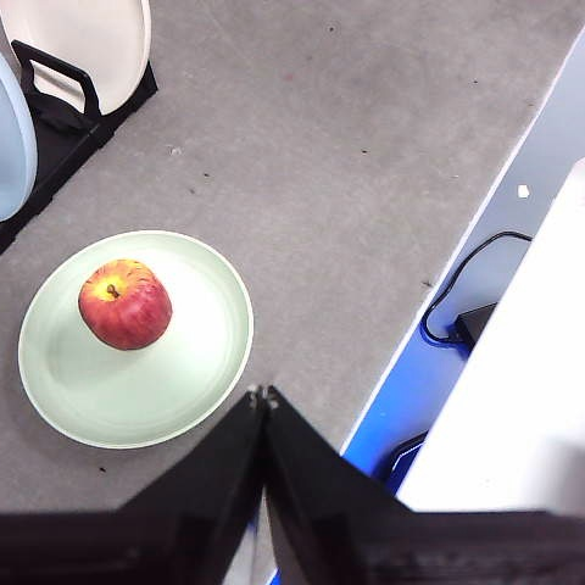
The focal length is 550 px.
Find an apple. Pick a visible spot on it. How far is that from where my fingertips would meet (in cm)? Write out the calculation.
Where the fingertips would meet: pixel (262, 405), depth ≈ 13.3 cm
Apple: pixel (126, 304), depth ≈ 44.6 cm
Forward = object depth - fingertip depth = 44.6 - 13.3 = 31.3 cm
Right of the fingertips ≈ -11.0 cm
Down from the fingertips ≈ -1.8 cm
Straight-line distance = sqrt(forward^2 + right^2 + down^2) = sqrt(31.3^2 + (-11.0)^2 + (-1.8)^2) = 33.2 cm
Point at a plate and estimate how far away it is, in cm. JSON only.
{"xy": [170, 379], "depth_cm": 47.6}
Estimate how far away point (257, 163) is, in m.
0.58
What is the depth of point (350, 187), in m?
0.56
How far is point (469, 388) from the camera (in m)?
0.46
